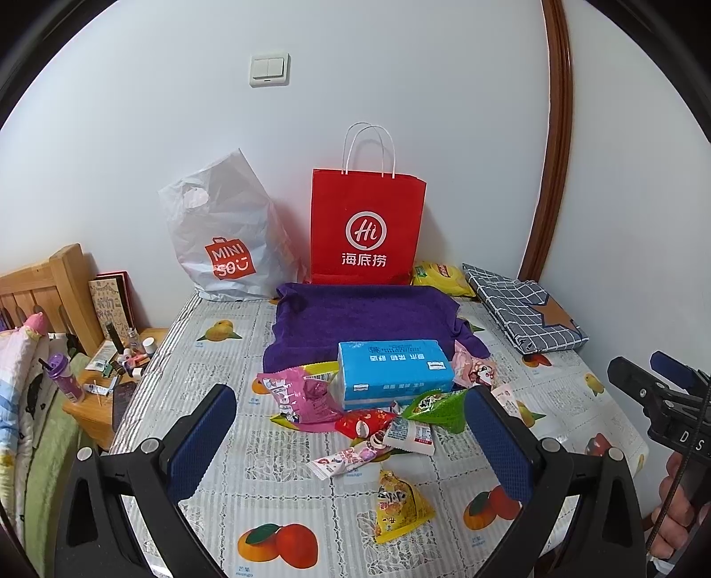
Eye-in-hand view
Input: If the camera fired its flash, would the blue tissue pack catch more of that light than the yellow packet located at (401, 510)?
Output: no
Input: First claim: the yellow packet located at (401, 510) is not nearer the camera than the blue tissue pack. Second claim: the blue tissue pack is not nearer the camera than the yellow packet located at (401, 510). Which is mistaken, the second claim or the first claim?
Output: the first claim
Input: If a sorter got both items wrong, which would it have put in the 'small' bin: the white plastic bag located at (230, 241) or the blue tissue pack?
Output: the white plastic bag
